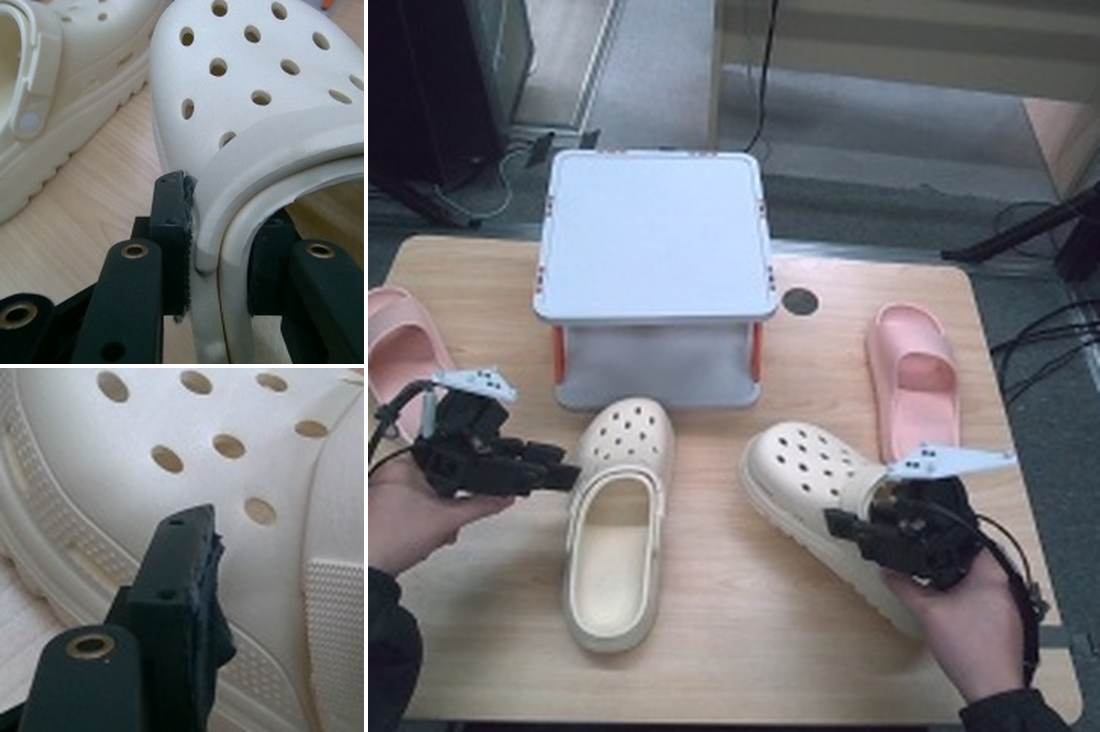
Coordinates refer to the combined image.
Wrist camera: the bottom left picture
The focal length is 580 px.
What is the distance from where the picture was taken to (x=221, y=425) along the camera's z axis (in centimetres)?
15.0

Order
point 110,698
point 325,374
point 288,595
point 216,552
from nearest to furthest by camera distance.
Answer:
1. point 110,698
2. point 216,552
3. point 288,595
4. point 325,374

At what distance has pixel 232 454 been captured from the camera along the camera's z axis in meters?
0.15

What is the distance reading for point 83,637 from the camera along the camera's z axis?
7.6 cm

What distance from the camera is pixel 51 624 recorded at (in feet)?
0.62

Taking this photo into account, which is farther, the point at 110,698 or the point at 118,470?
the point at 118,470

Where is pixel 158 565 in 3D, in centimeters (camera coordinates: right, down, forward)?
(-0.3, 0.2, 8.7)

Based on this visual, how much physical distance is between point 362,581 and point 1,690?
11.5 centimetres

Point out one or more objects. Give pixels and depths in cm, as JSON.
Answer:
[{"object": "folded-forward heel strap", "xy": [349, 626], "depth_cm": 12.1}]

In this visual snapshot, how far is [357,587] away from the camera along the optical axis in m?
0.12

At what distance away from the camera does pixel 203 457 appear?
14.7 centimetres

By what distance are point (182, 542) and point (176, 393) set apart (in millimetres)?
72

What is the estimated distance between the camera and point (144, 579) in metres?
0.08

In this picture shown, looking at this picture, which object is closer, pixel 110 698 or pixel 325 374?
pixel 110 698

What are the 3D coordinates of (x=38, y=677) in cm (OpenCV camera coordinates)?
(-1.6, 1.5, 6.9)

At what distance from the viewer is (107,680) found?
0.222 feet

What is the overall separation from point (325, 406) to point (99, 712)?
0.368ft

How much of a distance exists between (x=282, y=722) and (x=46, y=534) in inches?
3.31
